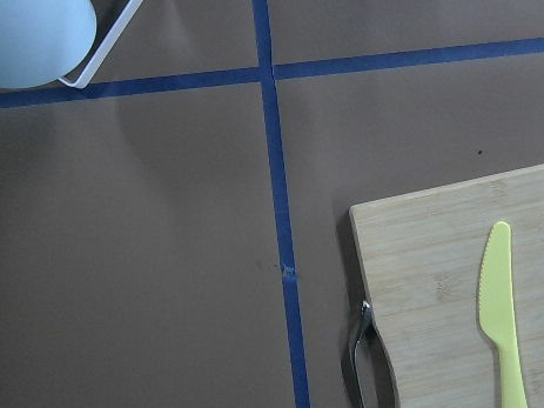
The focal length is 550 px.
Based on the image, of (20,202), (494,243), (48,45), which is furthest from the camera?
(20,202)

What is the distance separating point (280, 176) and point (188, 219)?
6.7 centimetres

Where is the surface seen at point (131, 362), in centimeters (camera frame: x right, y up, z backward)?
(-9.3, -10.5, -37.6)

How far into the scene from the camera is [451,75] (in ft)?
1.156

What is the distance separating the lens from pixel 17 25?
23.9 centimetres

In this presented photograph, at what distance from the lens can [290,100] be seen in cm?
36.0

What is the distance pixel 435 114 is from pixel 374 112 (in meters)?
0.041

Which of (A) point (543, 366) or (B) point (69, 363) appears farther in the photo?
(B) point (69, 363)

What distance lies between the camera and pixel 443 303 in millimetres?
351

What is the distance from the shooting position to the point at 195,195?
367mm

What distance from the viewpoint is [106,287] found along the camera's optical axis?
37.4 cm

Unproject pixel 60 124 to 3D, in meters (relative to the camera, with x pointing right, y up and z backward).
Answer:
(-0.139, 0.053, -0.368)

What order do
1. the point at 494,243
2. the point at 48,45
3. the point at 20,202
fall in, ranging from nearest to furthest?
the point at 48,45 → the point at 494,243 → the point at 20,202

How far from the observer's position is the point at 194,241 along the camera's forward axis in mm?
369

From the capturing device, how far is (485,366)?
35.2 centimetres

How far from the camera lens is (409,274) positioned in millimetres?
351

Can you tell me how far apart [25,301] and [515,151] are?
340mm

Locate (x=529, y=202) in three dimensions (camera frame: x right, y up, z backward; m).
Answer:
(0.166, 0.001, -0.343)

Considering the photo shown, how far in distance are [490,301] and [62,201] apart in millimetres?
287

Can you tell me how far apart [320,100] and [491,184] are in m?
0.124

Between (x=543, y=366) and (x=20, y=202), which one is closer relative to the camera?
(x=543, y=366)

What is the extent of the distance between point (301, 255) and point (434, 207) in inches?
3.65

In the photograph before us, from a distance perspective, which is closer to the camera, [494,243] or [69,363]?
[494,243]
